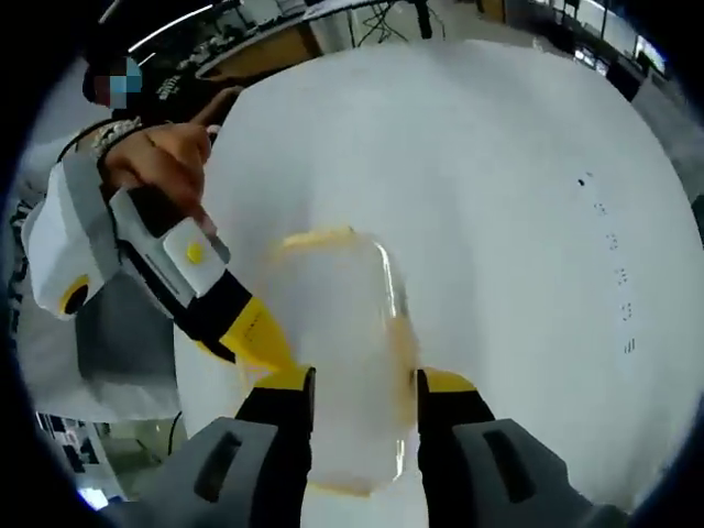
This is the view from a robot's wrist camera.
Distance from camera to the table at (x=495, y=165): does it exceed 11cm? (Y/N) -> Y
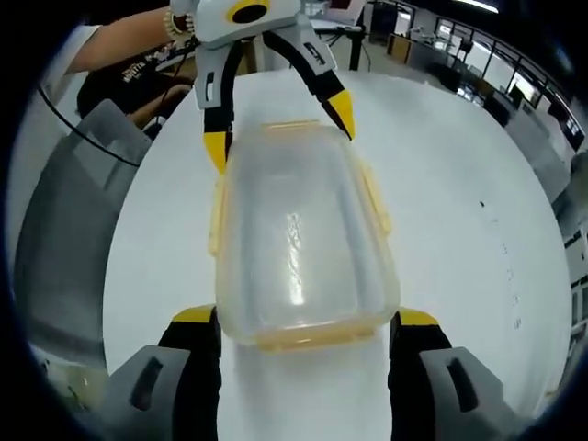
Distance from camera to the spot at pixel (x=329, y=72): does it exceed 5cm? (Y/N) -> Y
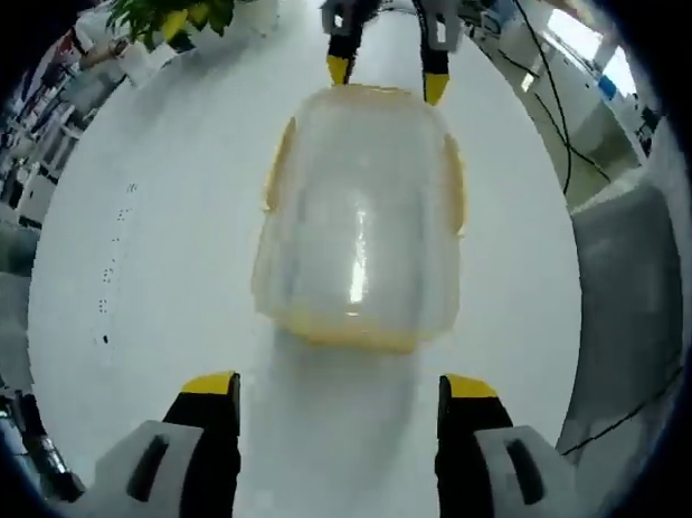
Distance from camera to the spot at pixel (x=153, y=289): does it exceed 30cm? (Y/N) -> N
